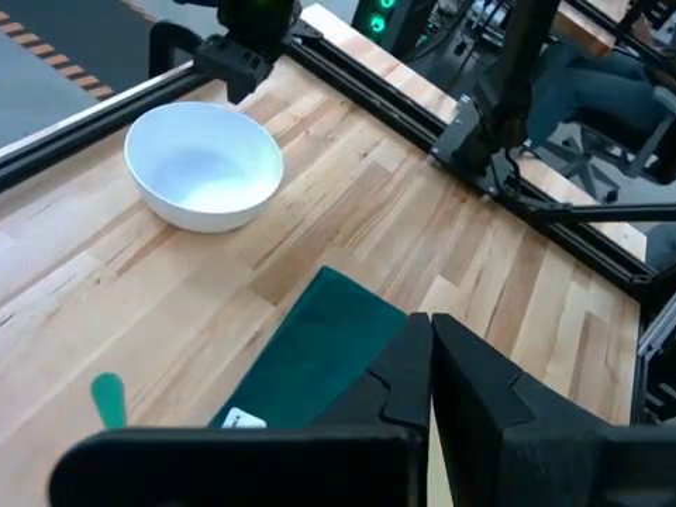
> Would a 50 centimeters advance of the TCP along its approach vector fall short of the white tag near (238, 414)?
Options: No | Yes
No
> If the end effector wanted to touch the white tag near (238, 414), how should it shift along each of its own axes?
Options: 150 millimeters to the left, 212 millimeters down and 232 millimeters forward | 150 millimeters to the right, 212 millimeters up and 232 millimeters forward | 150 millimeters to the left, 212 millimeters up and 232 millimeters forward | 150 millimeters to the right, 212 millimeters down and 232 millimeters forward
150 millimeters to the left, 212 millimeters down and 232 millimeters forward
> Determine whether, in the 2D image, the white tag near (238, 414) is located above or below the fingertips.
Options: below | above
below
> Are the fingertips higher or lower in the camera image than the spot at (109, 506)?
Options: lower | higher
higher
